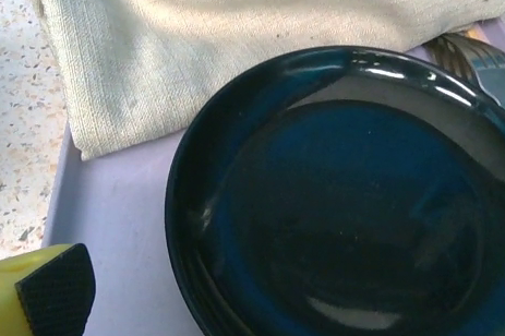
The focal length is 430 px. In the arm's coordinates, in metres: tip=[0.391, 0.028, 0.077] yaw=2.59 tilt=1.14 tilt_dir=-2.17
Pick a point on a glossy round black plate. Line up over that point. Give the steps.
Glossy round black plate: pixel (369, 203)
Where the gripper would land: (284, 324)
Error right in the picture: about 0.032 m
Error up in the picture: about 0.043 m
Picture right, in the arm's axes = (cos(yaw), sin(yaw)) = (cos(2.59), sin(2.59)) = (-0.852, 0.524)
Picture up, in the arm's axes = (-sin(yaw), cos(yaw)) = (-0.524, -0.852)
Move = error right * picture right + error up * picture up = 0.032 * (-0.852, 0.524) + 0.043 * (-0.524, -0.852) = (-0.050, -0.020) m
New position = tip + move = (0.391, 0.028) + (-0.050, -0.020) = (0.341, 0.008) m
Distance to move = sqrt((-0.050)^2 + (-0.020)^2) = 0.054 m
Lined up already (within 0.02 m)? 0.054 >= 0.02, so no
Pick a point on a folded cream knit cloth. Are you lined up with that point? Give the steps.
Folded cream knit cloth: pixel (272, 6)
Where the gripper would land: (284, 324)
Error right in the picture: about -0.009 m
Error up in the picture: about 0.138 m
Picture right, in the arm's axes = (cos(yaw), sin(yaw)) = (cos(2.59), sin(2.59)) = (-0.852, 0.524)
Picture up, in the arm's axes = (-sin(yaw), cos(yaw)) = (-0.524, -0.852)
Move = error right * picture right + error up * picture up = -0.009 * (-0.852, 0.524) + 0.138 * (-0.524, -0.852) = (-0.065, -0.122) m
New position = tip + move = (0.391, 0.028) + (-0.065, -0.122) = (0.326, -0.094) m
Distance to move = sqrt((-0.065)^2 + (-0.122)^2) = 0.138 m
Lined up (within 0.02 m)? 0.138 >= 0.02, so no
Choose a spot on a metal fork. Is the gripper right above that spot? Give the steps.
Metal fork: pixel (488, 65)
Where the gripper would land: (284, 324)
Error right in the picture: about 0.100 m
Error up in the picture: about 0.117 m
Picture right, in the arm's axes = (cos(yaw), sin(yaw)) = (cos(2.59), sin(2.59)) = (-0.852, 0.524)
Picture up, in the arm's axes = (-sin(yaw), cos(yaw)) = (-0.524, -0.852)
Move = error right * picture right + error up * picture up = 0.100 * (-0.852, 0.524) + 0.117 * (-0.524, -0.852) = (-0.147, -0.047) m
New position = tip + move = (0.391, 0.028) + (-0.147, -0.047) = (0.244, -0.019) m
Distance to move = sqrt((-0.147)^2 + (-0.047)^2) = 0.154 m
Lined up (within 0.02 m)? 0.154 >= 0.02, so no
